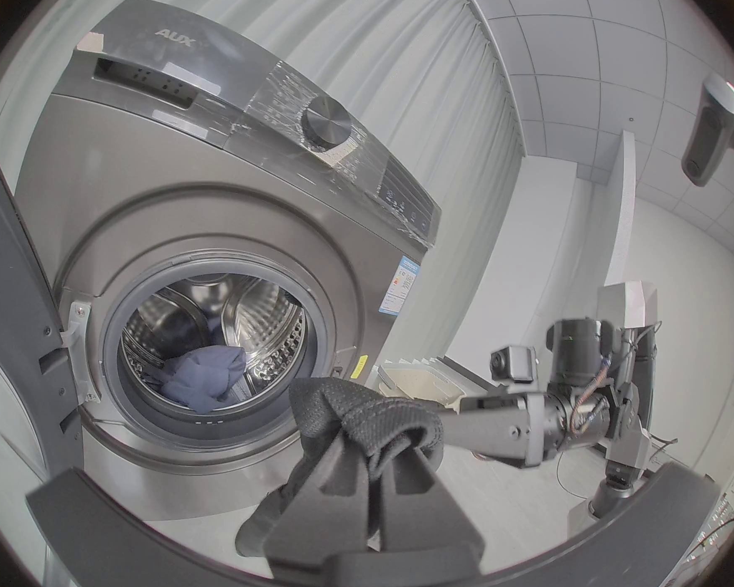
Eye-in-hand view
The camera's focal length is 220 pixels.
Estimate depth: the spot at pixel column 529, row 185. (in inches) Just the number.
80.0
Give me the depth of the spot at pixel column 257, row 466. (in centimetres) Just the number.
33.1
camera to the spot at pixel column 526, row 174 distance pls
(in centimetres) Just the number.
205.9
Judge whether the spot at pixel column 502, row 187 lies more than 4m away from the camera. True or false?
False
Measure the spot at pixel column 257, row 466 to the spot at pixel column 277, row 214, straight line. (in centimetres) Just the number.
46.4
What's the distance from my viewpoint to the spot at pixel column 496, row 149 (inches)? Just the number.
60.6
